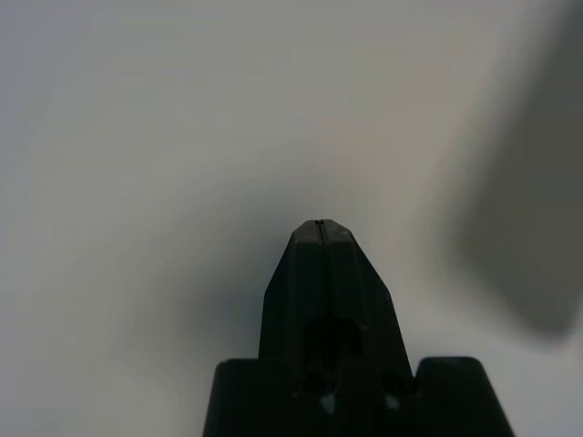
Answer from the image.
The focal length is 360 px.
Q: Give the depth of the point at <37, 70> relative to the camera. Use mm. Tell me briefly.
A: Maybe 214 millimetres.
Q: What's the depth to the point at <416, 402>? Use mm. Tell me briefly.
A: About 57 millimetres.
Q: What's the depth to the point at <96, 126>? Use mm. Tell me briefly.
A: Close to 195 millimetres.
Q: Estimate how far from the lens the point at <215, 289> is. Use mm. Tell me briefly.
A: I'd estimate 158 millimetres.
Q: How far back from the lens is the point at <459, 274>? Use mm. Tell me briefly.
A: It's roughly 149 millimetres from the lens.
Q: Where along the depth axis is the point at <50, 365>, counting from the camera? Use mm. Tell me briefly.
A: That's 154 millimetres.
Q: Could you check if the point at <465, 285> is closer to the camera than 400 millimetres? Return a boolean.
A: True
